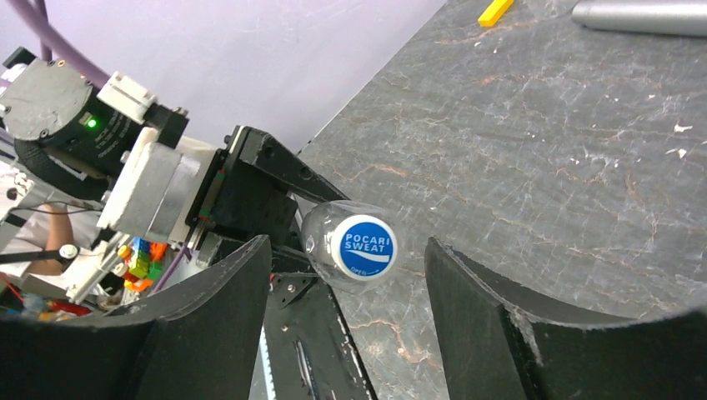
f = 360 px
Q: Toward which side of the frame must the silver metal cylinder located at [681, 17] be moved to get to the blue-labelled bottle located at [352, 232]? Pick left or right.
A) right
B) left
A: B) left
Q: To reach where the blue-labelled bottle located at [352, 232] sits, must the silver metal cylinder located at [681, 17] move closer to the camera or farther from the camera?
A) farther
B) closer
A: B) closer
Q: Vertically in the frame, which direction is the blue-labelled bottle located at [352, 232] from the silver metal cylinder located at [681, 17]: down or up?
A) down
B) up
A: A) down
